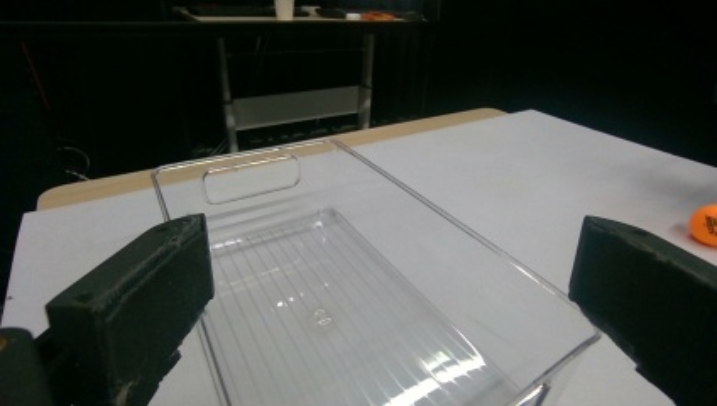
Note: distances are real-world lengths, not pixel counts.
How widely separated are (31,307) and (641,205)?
1.974 feet

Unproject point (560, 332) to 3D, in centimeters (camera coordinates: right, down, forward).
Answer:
(10.5, 6.7, 19.0)

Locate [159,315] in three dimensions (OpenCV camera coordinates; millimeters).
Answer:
(-36, 20, 65)

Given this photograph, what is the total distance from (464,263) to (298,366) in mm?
127

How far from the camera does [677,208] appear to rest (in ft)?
1.402

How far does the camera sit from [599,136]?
62.1 cm

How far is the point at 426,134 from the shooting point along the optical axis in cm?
58.7

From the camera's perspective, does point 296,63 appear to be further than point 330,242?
Yes

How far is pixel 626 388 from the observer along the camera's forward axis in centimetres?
23.0

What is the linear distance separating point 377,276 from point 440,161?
0.833 feet

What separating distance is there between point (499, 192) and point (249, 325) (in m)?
0.324

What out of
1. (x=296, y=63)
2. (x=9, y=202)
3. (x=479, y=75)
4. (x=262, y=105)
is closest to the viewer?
(x=9, y=202)

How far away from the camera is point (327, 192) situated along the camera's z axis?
0.364 m

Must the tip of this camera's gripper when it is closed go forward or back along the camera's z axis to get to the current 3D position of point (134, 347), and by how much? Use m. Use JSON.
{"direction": "back", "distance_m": 0.055}

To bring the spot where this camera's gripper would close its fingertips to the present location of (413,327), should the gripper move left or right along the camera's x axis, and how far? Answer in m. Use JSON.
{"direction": "right", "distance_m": 0.029}

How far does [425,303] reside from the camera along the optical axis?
28.2 cm

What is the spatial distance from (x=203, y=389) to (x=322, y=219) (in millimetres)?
189

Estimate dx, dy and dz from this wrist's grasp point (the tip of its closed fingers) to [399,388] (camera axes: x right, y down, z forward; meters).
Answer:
(0.015, 0.105, 0.109)

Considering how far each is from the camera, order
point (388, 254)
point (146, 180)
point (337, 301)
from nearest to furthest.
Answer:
point (337, 301), point (388, 254), point (146, 180)

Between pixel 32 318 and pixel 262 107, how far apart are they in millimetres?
1718

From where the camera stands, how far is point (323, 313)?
0.880ft

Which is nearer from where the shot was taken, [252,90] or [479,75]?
[479,75]

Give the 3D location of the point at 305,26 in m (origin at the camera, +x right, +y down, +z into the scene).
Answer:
(-0.186, -0.615, 1.269)

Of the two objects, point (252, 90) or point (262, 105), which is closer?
point (262, 105)

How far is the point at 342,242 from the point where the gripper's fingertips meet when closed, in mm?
230

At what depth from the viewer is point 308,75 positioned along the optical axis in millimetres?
2060

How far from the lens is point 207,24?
1.121 meters
